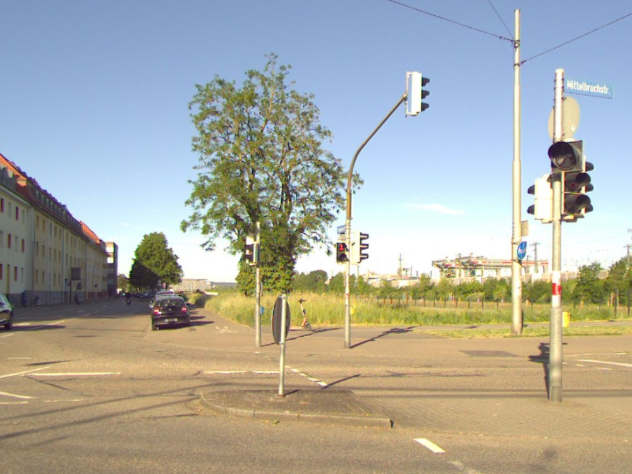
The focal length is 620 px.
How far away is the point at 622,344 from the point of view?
17.8m

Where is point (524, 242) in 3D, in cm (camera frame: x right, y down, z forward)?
(690, 18, 2077)

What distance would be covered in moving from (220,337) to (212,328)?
19.0 ft

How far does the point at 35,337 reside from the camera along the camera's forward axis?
56.2 feet

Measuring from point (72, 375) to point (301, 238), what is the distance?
3076cm

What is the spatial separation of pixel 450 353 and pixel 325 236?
27402 millimetres

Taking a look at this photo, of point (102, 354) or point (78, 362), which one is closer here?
point (78, 362)

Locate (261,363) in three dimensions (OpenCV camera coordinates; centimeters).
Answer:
(-100, 222, 1126)

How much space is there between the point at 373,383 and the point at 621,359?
8428 millimetres

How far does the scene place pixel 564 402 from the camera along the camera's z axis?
7397 mm

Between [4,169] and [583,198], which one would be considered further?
[4,169]

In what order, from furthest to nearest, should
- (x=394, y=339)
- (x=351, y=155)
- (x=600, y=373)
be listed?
(x=394, y=339) > (x=351, y=155) > (x=600, y=373)

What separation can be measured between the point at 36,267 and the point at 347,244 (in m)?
61.2

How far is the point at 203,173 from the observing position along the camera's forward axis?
147 ft

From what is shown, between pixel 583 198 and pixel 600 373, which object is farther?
pixel 600 373

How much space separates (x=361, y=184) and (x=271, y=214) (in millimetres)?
7111

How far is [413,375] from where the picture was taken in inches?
389

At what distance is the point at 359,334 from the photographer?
2055 cm

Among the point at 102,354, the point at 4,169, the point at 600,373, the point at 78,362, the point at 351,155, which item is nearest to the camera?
the point at 78,362

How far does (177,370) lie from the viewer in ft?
31.3

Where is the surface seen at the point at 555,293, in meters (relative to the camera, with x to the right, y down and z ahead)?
(3.16, 0.73, 8.28)

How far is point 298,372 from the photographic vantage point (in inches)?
391

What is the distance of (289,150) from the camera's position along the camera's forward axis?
126 ft
